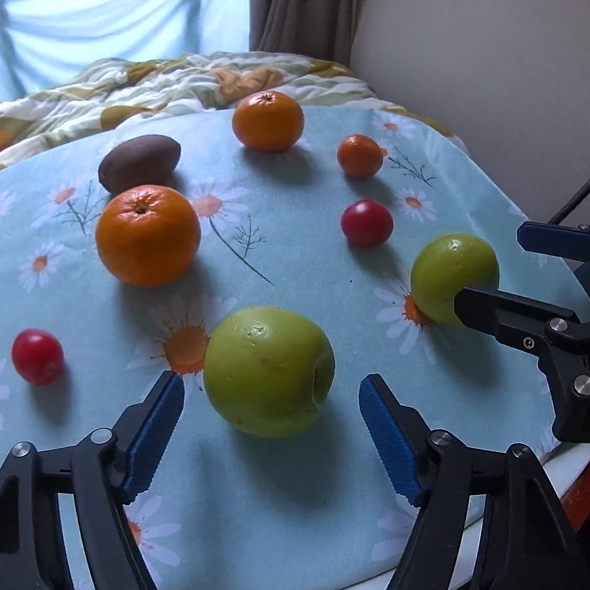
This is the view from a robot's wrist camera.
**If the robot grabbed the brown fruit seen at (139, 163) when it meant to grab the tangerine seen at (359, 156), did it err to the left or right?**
left

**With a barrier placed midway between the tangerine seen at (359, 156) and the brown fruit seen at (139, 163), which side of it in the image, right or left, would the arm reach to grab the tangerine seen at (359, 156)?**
right

